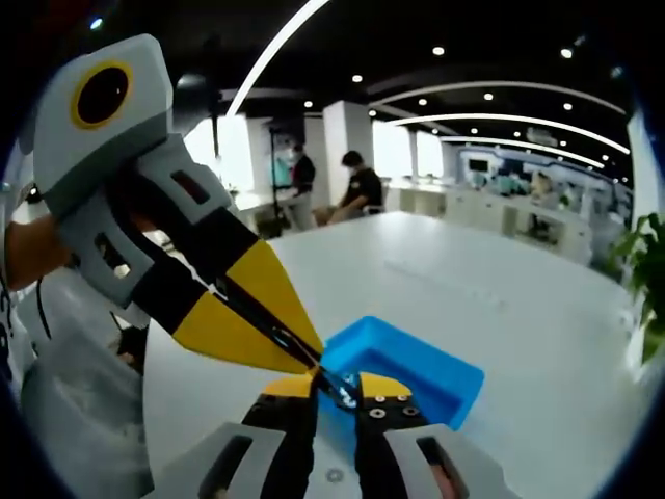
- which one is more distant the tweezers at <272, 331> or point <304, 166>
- It would be point <304, 166>.
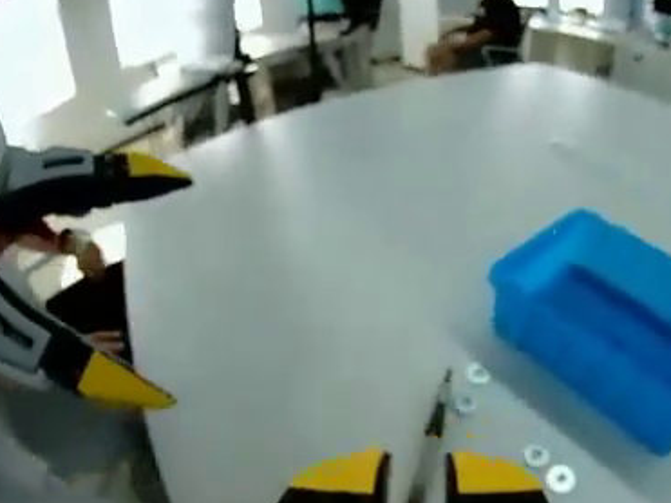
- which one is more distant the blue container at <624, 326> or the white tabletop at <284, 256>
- It would be the white tabletop.
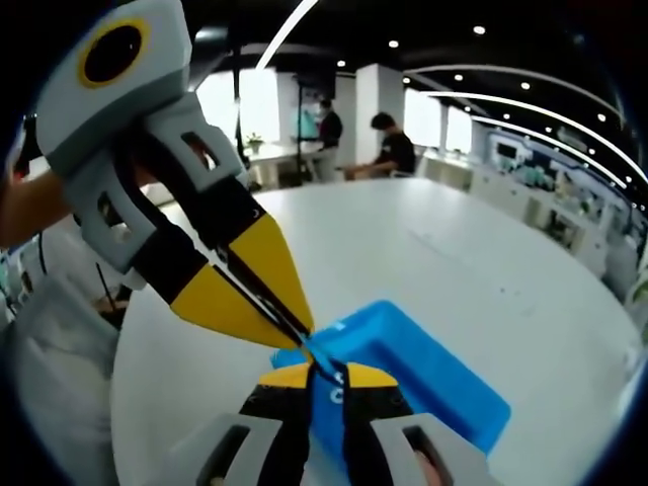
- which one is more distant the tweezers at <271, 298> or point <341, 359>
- It would be point <341, 359>.
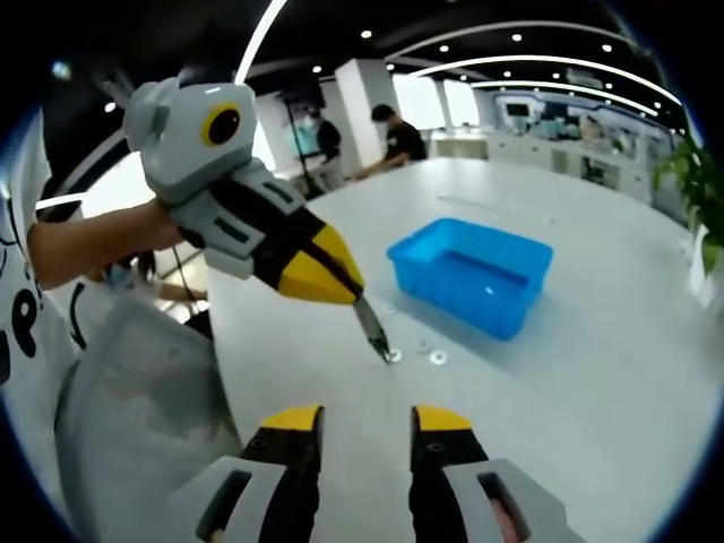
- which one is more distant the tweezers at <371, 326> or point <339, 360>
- It would be point <339, 360>.
